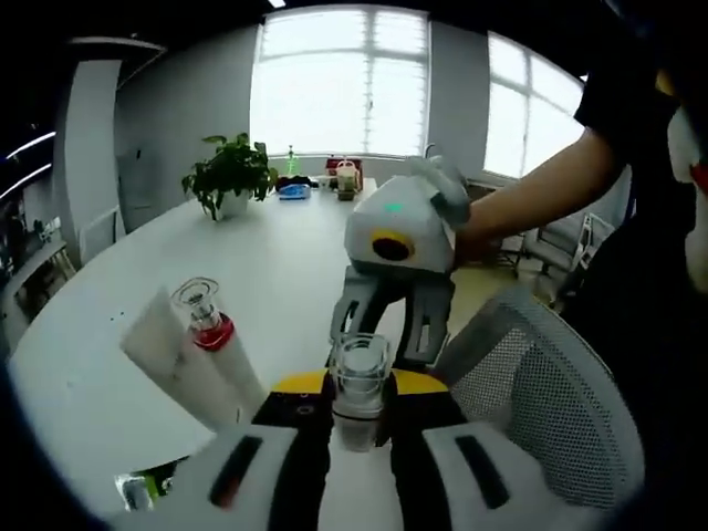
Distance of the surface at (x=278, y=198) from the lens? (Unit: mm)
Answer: From the viewpoint of this photo, the surface at (x=278, y=198) is 1082 mm away.
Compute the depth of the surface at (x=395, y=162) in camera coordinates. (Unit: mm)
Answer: From where the picture was taken, the surface at (x=395, y=162) is about 2127 mm away.
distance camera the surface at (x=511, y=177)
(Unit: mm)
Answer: The range from the camera to the surface at (x=511, y=177) is 2135 mm.
